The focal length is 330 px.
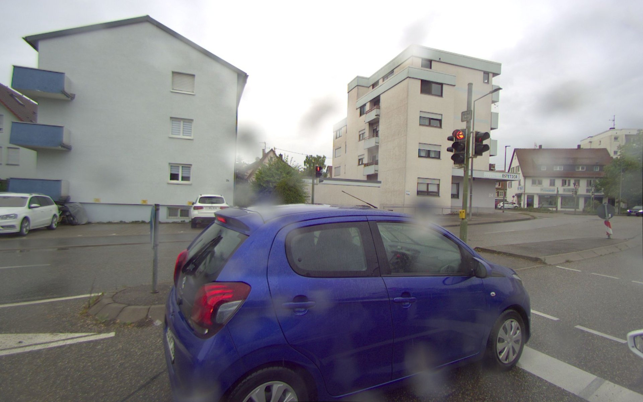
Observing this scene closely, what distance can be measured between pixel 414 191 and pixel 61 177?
82.8 feet

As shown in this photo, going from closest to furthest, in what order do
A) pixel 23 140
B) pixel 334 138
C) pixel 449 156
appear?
pixel 449 156 < pixel 23 140 < pixel 334 138

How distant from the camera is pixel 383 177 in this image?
3259 cm

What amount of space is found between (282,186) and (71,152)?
38.9 ft

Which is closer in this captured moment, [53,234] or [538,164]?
[53,234]

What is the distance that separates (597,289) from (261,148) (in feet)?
203

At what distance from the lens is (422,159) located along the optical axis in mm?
29899

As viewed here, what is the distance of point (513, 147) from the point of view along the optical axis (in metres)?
72.6

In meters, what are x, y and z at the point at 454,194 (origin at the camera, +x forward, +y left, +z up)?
(33.37, -13.26, 0.85)

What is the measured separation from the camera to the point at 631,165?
54261mm

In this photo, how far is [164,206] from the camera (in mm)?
19556

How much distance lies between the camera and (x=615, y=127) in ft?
222

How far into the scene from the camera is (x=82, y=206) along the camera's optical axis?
1794cm

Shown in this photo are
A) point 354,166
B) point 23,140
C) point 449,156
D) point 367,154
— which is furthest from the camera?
point 354,166

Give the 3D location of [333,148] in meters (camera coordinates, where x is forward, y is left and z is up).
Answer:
(51.35, -1.54, 8.15)

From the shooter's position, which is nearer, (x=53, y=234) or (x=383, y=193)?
(x=53, y=234)

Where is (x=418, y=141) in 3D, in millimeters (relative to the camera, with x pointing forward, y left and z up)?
(29776, -8576, 5385)

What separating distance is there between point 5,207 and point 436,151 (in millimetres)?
29873

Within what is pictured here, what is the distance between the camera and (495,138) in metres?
35.0

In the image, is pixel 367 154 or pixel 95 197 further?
pixel 367 154

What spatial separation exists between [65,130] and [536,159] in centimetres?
7707

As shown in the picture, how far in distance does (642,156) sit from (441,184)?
4840 cm

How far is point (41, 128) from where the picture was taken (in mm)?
16529
